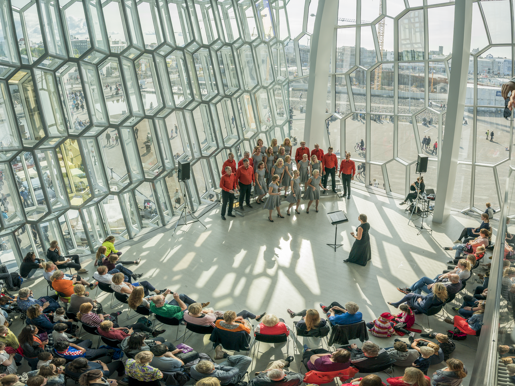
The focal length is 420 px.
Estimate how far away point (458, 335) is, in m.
6.277
